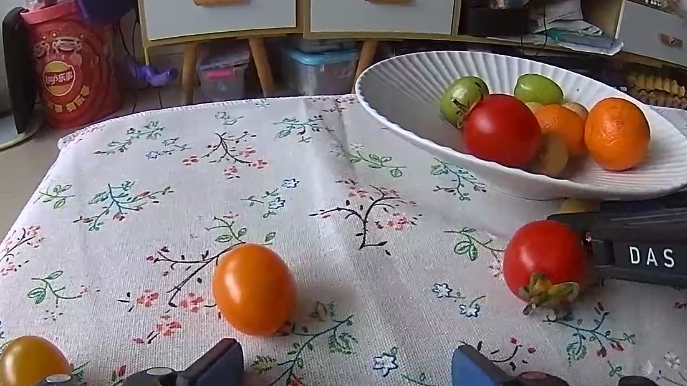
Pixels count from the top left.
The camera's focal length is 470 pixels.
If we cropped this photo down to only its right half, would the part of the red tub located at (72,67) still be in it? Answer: No
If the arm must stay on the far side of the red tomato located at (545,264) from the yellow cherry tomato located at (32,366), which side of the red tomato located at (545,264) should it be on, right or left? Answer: Right
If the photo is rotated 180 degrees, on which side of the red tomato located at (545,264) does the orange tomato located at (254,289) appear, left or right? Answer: Right
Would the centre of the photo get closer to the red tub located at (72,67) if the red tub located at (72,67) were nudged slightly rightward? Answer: Yes
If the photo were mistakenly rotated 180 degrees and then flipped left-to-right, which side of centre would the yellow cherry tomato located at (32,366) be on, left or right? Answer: Left
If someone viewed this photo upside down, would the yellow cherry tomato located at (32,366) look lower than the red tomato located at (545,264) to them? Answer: No
